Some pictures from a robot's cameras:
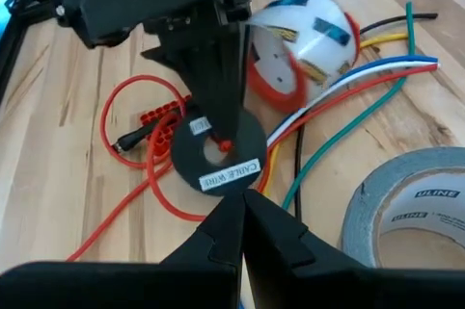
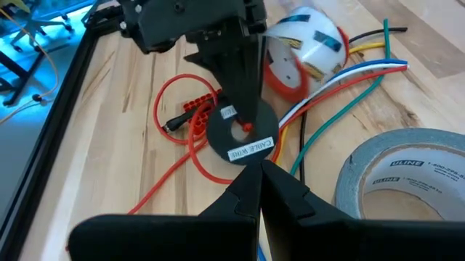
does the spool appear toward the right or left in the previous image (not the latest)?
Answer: Right.
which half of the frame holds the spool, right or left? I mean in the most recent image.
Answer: Right.
